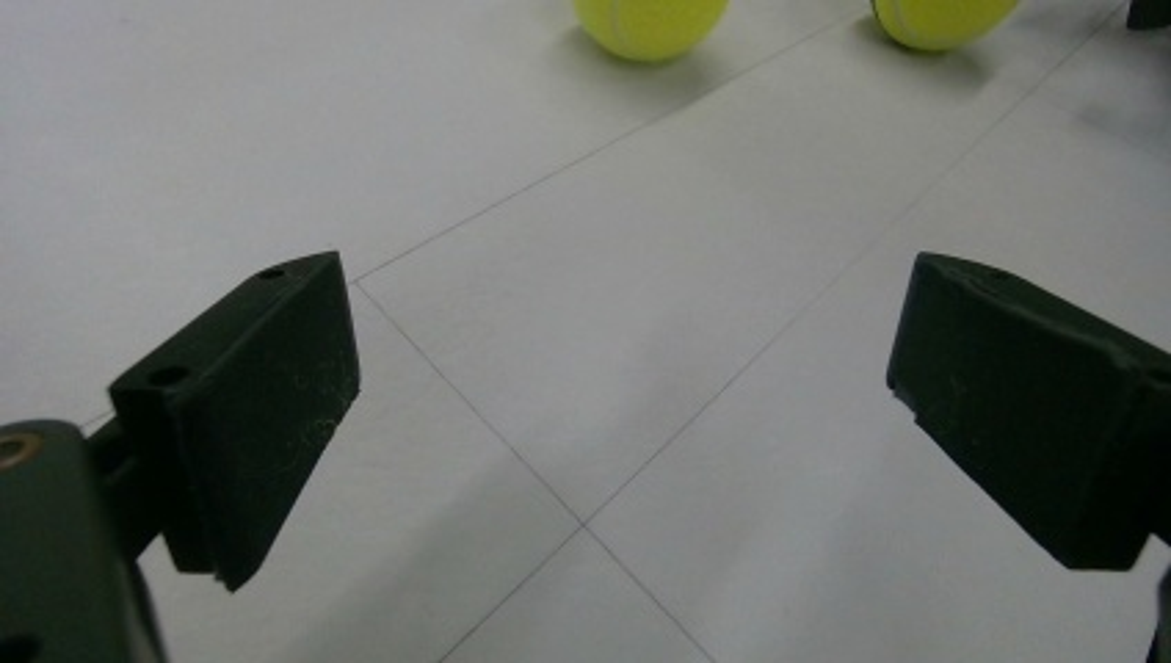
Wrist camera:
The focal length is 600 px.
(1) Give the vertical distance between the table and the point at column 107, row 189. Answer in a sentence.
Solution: It's 0.0 cm up.
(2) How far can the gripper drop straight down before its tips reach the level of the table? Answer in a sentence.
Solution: I'd estimate 5.2 cm.
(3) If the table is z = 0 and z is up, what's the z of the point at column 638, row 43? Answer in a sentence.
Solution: Its height is 1.7 cm.
